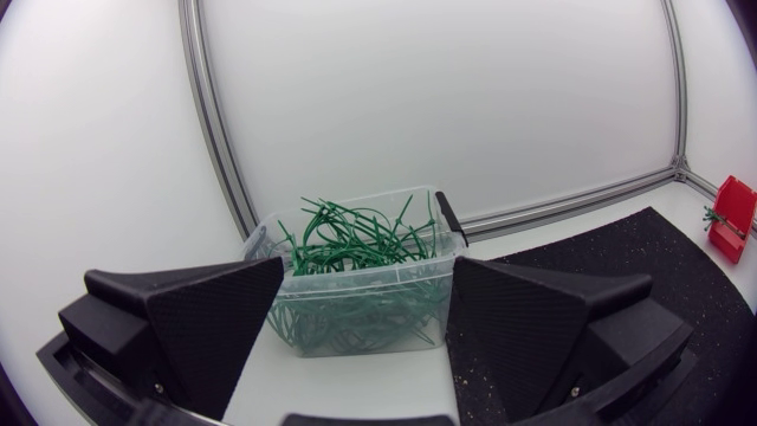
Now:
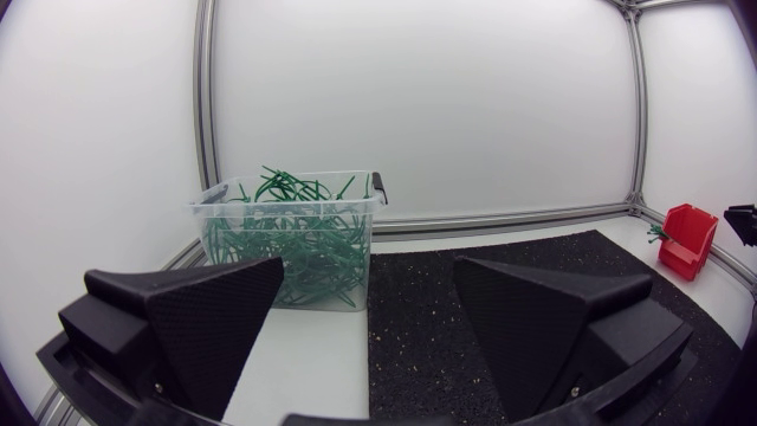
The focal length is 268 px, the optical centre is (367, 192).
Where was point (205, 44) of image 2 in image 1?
[199, 60]
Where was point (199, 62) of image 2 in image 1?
[197, 82]
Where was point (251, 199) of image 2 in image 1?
[297, 240]
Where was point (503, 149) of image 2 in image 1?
[557, 130]
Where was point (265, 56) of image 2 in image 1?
[274, 60]
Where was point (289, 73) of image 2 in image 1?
[308, 76]
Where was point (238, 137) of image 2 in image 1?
[263, 158]
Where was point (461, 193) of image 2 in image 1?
[519, 183]
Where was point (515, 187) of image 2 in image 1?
[570, 169]
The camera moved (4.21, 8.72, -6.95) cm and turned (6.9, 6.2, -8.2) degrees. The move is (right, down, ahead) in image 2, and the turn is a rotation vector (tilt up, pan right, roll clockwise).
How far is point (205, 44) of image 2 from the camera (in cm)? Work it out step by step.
Same point in image 1: (199, 60)
Lens distortion: too large to triangulate
Estimated depth: about 46.7 cm
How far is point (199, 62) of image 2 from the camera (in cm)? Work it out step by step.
Same point in image 1: (197, 82)
Lens distortion: too large to triangulate
Estimated depth: about 48.0 cm
